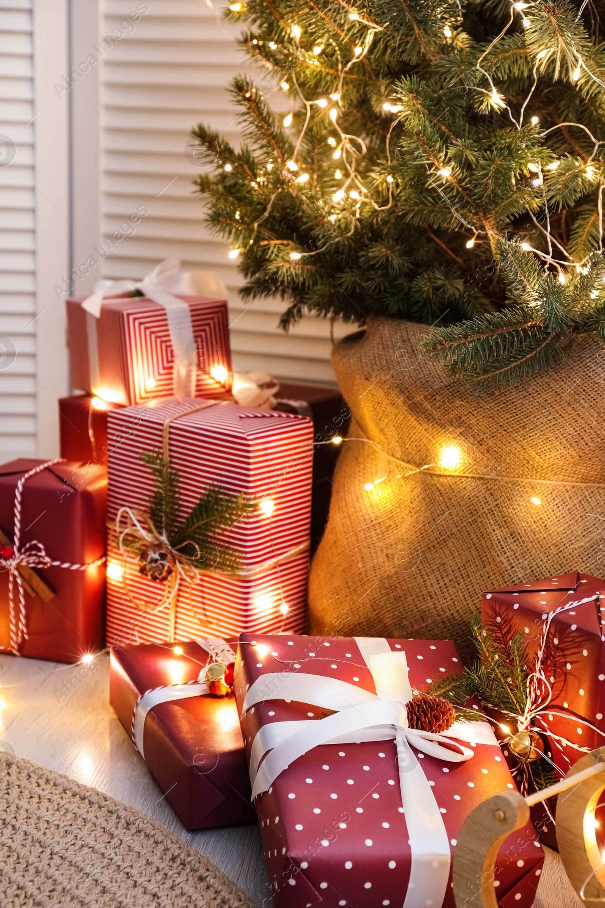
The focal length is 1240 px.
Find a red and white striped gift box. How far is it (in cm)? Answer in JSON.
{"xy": [256, 537], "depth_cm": 141.5}
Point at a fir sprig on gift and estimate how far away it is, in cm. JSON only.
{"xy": [196, 525], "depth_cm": 140.6}
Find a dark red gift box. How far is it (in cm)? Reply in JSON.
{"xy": [184, 734], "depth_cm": 124.2}
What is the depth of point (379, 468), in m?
1.44
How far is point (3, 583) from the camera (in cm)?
147.4
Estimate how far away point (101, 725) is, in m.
1.38
